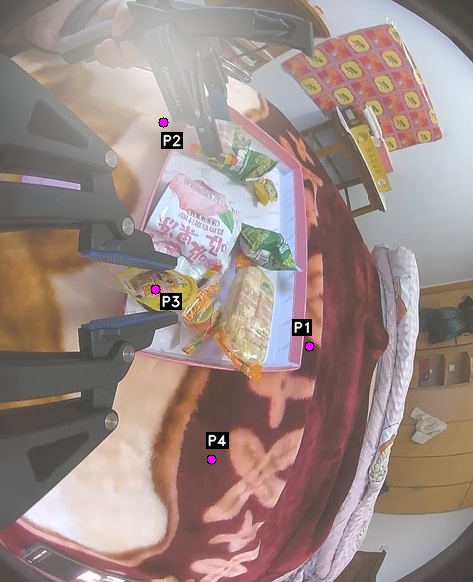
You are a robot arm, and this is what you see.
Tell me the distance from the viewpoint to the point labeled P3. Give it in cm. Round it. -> The z-distance from the camera to the point labeled P3 is 11 cm.
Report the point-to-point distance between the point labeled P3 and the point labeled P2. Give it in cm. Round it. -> The point labeled P3 and the point labeled P2 sit about 20 cm from each other.
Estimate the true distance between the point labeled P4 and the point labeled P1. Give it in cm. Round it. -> Measured in 3D, the distance from the point labeled P4 to the point labeled P1 is 17 cm.
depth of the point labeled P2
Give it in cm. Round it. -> The camera depth at the point labeled P2 is 18 cm.
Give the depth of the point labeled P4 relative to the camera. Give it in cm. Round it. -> The distance between the lens and the point labeled P4 is 17 cm.
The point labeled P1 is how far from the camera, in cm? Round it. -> The camera sees the point labeled P1 at a depth of 25 cm.
